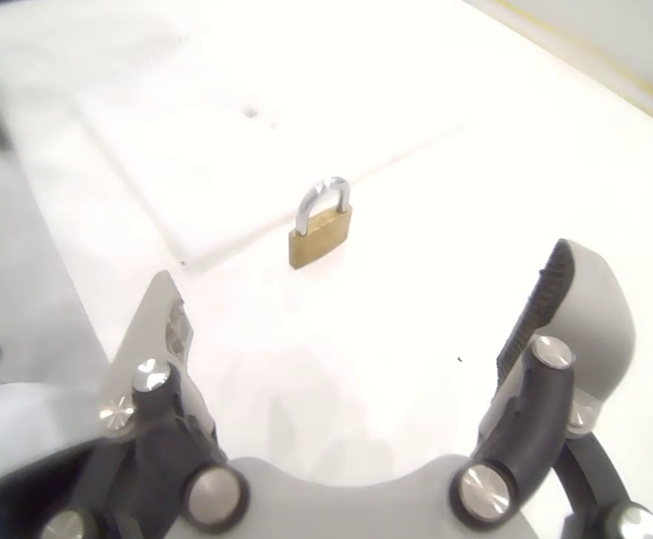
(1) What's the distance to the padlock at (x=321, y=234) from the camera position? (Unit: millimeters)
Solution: About 225 millimeters from the camera.
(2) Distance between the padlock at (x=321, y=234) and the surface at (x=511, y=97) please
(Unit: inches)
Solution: About 12.0 inches.
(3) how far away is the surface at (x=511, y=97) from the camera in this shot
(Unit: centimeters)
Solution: 36.6 centimeters.
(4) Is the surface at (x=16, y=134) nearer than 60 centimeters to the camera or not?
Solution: Yes.
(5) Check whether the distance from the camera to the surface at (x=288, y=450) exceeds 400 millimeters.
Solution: No.
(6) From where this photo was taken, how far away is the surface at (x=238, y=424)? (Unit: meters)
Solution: Somewhere near 0.187 meters.
